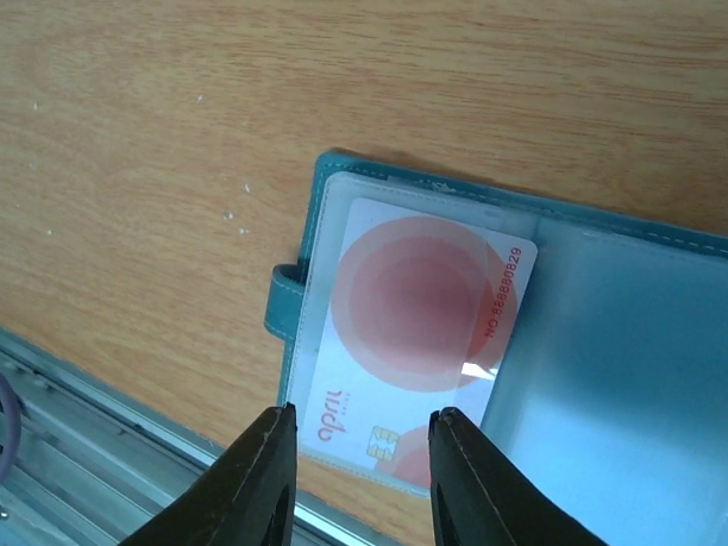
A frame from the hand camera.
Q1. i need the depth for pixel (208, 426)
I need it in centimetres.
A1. About 20.4 cm.

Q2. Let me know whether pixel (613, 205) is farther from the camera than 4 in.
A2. Yes.

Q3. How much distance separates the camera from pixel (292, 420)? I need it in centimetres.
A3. Roughly 9.8 cm from the viewpoint.

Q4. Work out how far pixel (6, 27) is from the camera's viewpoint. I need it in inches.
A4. That's 8.7 in.

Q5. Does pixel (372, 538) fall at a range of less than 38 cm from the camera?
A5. Yes.

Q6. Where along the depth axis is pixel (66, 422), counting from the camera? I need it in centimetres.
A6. It's about 25.1 cm away.

